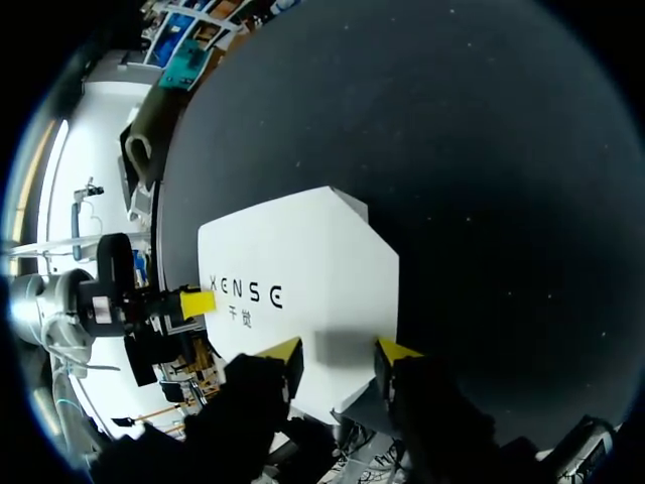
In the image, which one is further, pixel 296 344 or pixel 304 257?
pixel 304 257

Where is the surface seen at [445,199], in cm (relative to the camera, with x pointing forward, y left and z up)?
(11.4, -6.7, 3.6)

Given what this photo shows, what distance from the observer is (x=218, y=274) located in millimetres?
199

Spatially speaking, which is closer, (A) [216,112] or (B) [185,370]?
(A) [216,112]

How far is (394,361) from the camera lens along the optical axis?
0.267 ft

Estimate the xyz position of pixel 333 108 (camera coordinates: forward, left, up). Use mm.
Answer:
(153, 3, 132)

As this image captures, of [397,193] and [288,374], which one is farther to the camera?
[397,193]

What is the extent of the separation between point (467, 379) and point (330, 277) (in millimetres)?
119

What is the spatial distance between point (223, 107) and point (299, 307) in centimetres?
39.5

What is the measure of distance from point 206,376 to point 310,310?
321.9 cm

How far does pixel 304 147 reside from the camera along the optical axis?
0.564 ft

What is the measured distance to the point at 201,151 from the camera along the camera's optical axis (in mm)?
324

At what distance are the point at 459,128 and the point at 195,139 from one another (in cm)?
52.8

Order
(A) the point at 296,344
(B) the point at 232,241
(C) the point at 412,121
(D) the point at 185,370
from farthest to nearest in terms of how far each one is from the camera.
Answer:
(D) the point at 185,370 > (B) the point at 232,241 > (C) the point at 412,121 > (A) the point at 296,344

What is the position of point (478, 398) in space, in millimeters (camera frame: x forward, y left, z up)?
(101, -102, -101)

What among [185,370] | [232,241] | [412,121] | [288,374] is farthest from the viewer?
[185,370]

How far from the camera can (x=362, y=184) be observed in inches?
5.68

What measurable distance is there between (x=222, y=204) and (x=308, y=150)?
16.4cm

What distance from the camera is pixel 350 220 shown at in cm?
11.2

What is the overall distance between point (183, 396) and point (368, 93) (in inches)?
80.31

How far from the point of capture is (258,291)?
15.6 centimetres

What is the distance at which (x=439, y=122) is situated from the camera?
4.28 inches

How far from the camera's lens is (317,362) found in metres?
0.128
